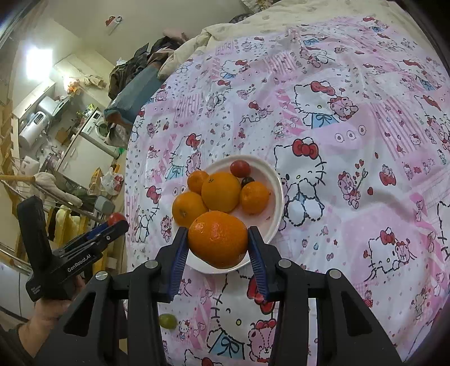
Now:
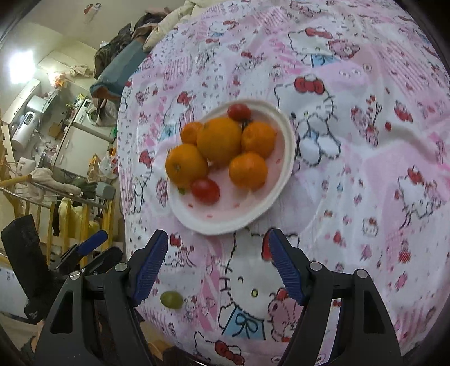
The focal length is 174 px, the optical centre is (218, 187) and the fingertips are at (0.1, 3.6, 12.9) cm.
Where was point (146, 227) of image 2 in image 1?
[149, 257]
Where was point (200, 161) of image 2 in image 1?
[203, 210]
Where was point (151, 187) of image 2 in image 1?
[156, 222]
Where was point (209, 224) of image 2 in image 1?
[205, 263]
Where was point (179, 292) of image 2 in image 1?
[174, 315]
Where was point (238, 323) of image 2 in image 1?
[223, 345]
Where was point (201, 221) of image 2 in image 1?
[199, 260]
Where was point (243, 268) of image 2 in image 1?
[231, 302]
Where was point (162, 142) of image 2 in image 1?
[169, 181]
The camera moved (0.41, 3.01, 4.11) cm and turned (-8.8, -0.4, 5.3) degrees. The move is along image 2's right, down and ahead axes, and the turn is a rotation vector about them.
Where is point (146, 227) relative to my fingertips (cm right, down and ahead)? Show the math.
In image 1: (149, 257)
Lens distortion: too large to triangulate
Estimated depth ≈ 28.7 cm
Right of the camera ≈ -12.8 cm
Down from the camera ≈ 7.2 cm
From the fingertips = (right, down, depth) - fingertips = (-12.8, 7.2, 28.7) - (0.1, 3.6, 12.9) = (-12.9, 3.6, 15.8) cm
Between the fingers? no
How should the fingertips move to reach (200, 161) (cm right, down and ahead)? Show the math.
In image 1: (203, 210)
Lens distortion: small
Corrected for the turn = (203, 210) rotated by (8.8, 0.4, -5.3) degrees = (205, 184)
Disparity in y = 184 - 161 = 23 px
Pixels from centre = 184 - 187 = -3 px
Depth = (focal length · move down - pixels from centre · move ahead) / disparity = (174 · 3.01 - (-3) · 4.11) / 23 = (523.74 - (-12.33)) / 23 = 536.07 / 23 = 23.3 cm
Right of the camera = (x - centre x) · depth / focal length = (200 - 218) · 23.3 / 174 = -2.4 cm
Down from the camera = (y - centre y) · depth / focal length = (161 - 187) · 23.3 / 174 = -3.5 cm
From the fingertips = (right, down, depth) - fingertips = (-2.4, -3.5, 23.3) - (0.1, 3.6, 12.9) = (-2.5, -7.1, 10.4) cm
Between the fingers? no
